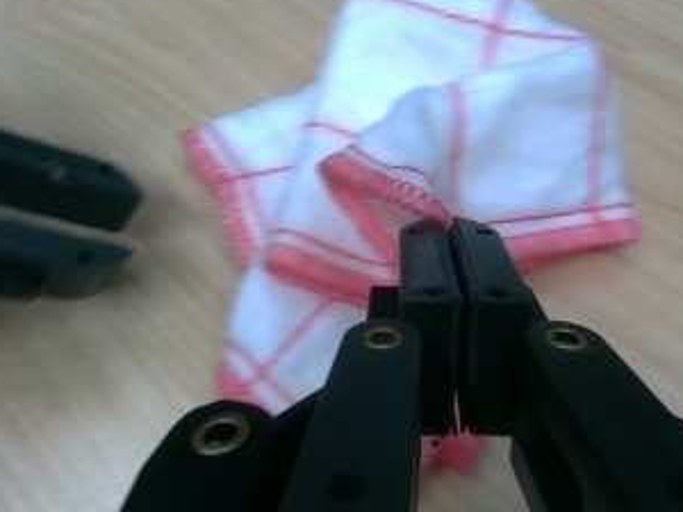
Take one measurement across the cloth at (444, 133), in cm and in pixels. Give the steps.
Actual size ≈ 13.2 cm
Opposite edges: (231, 236), (602, 58)
Size in the image = √((602 - 231)² + (236 - 58)²) = 411 px
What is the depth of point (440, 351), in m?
0.079
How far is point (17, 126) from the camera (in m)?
0.197
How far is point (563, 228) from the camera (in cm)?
15.9
